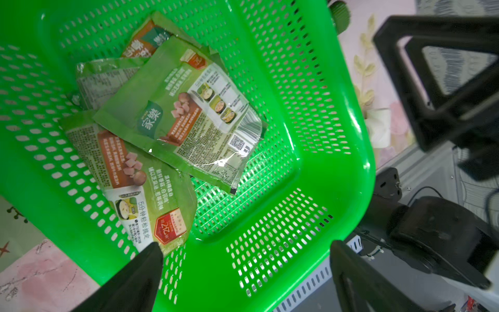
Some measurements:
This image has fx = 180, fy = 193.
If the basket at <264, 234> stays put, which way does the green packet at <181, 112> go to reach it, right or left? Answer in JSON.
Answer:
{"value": "right"}
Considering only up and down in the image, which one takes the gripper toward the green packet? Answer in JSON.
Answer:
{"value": "up"}
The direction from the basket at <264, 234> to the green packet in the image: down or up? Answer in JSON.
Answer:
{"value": "up"}
